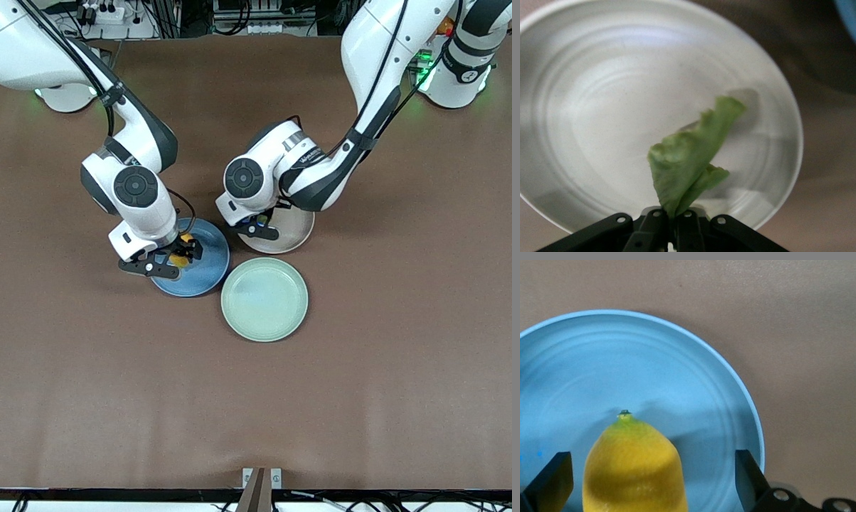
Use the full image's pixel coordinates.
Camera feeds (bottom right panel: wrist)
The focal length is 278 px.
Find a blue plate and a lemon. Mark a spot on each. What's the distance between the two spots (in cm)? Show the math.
Blue plate: at (679, 373), depth ≈ 18.5 cm
Lemon: at (634, 474), depth ≈ 14.4 cm
Difference in the image plane ≈ 5.6 cm
Depth difference = 18.5 − 14.4 = 4.1 cm
Total distance = √(difference in the image plane² + depth difference²) = √(5.6² + 4.1²) = 6.9 cm
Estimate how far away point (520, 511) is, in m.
0.10
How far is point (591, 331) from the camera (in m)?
0.17
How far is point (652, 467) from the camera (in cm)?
14.9
